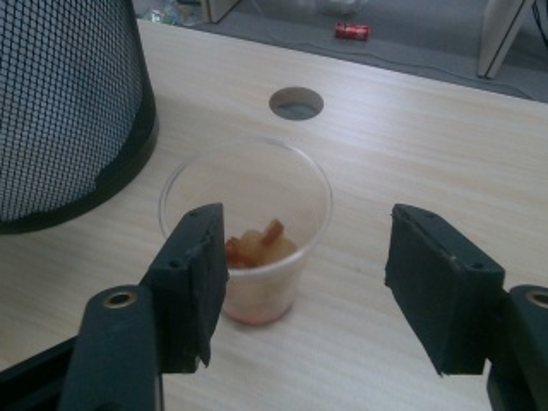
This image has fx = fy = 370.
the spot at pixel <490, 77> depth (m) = 1.434
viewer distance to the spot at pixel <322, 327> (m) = 0.215
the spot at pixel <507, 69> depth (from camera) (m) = 1.471
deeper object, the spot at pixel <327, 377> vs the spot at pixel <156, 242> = spot at pixel <156, 242>
